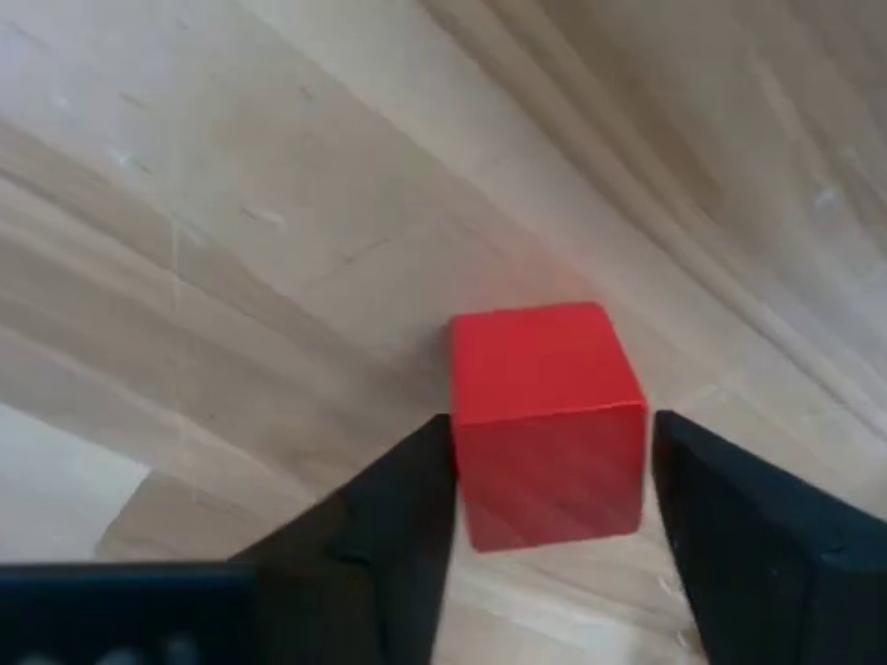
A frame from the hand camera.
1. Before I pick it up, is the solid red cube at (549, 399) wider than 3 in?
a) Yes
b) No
b
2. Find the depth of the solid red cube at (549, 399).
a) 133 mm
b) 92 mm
b
